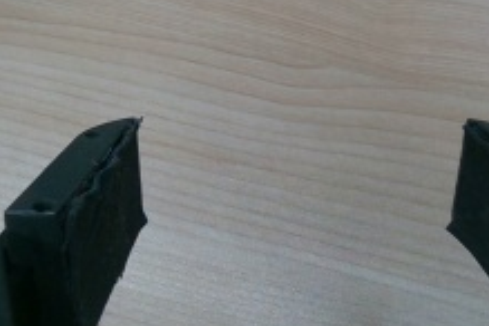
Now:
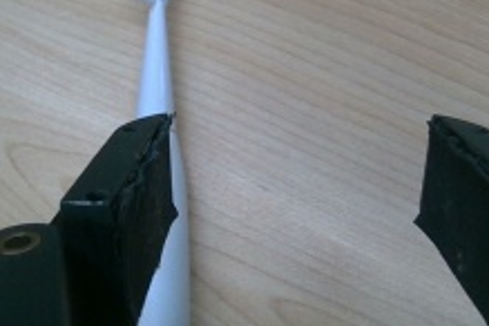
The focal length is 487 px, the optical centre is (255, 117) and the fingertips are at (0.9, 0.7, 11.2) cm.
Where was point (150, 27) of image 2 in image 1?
out of view
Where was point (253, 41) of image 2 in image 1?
[35, 90]
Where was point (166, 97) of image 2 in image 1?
out of view
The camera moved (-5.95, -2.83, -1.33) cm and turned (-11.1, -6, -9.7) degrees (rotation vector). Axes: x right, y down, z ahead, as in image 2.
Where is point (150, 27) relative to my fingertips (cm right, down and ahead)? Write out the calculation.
Match in image 1: out of view, so can't triangulate
Depth: about 19.1 cm
Right of the camera = (x - centre x) * depth / focal length = (150 - 255) * 19.1 / 487 = -4.1 cm
Down from the camera = (y - centre y) * depth / focal length = (27 - 117) * 19.1 / 487 = -3.5 cm
Offset = (right, down, depth) - fingertips = (-4.1, -3.5, 19.1) - (0.9, 0.7, 11.2) = (-5.0, -4.2, 7.9) cm
If I closed now, would that point be between the fingertips? no
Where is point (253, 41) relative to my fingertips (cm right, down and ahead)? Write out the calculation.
Match in image 1: (35, 90)
Lens distortion: small
Without the rotation = (35, 90) rotated by (11.1, 6, 9.7) degrees = (102, -36)
Shift in x = 102 - 253 = -151 px
Pixels from centre = 102 - 255 = -153 px
Depth = (focal length * move right - pixels from centre * move ahead) / shift = (487 * (-5.95) - (-153) * (-1.33)) / (-151) = (-2897.65 - 203.49) / (-151) = -3101.14 / (-151) = 20.5 cm
Right of the camera = (x - centre x) * depth / focal length = (253 - 255) * 20.5 / 487 = -0.1 cm
Down from the camera = (y - centre y) * depth / focal length = (41 - 117) * 20.5 / 487 = -3.2 cm
Offset = (right, down, depth) - fingertips = (-0.1, -3.2, 20.5) - (0.9, 0.7, 11.2) = (-1.0, -3.9, 9.3) cm
If I closed now, would that point be between the fingertips? no
